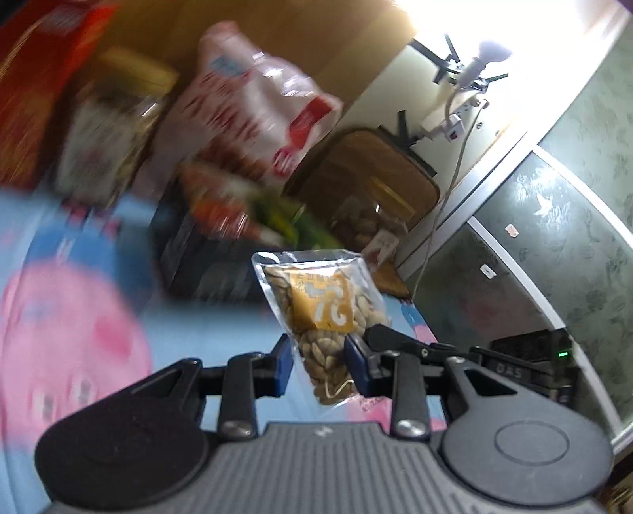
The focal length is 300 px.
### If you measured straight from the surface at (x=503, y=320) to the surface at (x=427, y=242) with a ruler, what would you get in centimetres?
about 28.7 centimeters

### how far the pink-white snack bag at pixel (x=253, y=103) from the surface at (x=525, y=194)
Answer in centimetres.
about 64.7 centimeters

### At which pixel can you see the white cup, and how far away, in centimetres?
No white cup in view, so I can't say.

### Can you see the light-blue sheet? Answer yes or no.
yes

